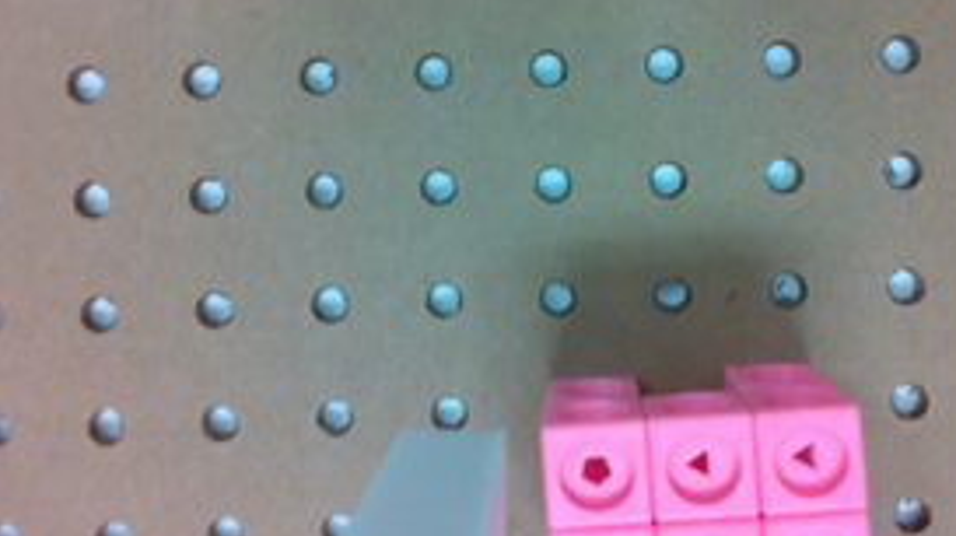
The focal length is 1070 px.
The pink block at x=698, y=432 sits 7.8 inches from the camera.
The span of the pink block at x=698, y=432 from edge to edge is 0.8 inches.
